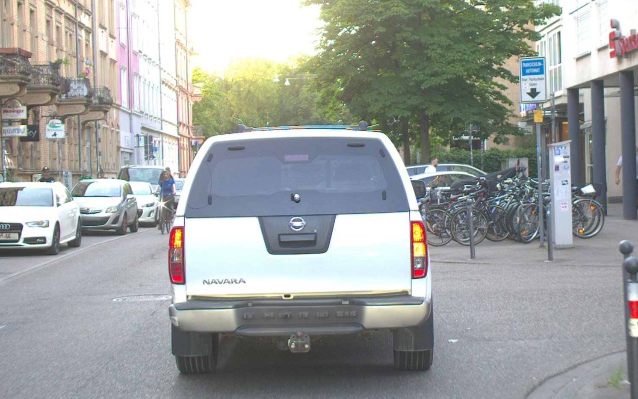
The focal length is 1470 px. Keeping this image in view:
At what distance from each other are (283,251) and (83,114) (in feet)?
169

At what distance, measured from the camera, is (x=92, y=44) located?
212ft

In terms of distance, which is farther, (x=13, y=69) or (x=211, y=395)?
(x=13, y=69)

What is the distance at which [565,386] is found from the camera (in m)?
10.2

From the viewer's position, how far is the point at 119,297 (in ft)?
58.7

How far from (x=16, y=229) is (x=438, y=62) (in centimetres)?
1837

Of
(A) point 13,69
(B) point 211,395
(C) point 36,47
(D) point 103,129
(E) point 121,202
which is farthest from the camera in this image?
(D) point 103,129

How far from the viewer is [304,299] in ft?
31.1

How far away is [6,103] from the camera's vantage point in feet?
150

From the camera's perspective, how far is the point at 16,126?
152ft

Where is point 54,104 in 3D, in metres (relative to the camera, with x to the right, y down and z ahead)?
(-9.65, -3.45, 53.76)

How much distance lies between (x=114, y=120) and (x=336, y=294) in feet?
198

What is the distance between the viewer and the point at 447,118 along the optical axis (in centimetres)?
4749

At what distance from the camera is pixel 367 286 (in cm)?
945

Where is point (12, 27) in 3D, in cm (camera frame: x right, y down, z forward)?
(-970, -543, 4657)

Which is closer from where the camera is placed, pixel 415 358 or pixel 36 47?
pixel 415 358

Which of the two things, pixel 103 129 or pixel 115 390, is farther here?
pixel 103 129

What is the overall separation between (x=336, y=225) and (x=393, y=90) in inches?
1358

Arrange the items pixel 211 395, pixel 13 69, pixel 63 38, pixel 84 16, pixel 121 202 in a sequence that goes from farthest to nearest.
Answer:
pixel 84 16 > pixel 63 38 > pixel 13 69 > pixel 121 202 > pixel 211 395

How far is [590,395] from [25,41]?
136 feet

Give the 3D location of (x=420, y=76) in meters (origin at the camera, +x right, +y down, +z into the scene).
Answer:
(3.04, -3.69, 44.08)

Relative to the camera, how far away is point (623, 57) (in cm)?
3218

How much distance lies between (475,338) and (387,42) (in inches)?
1236
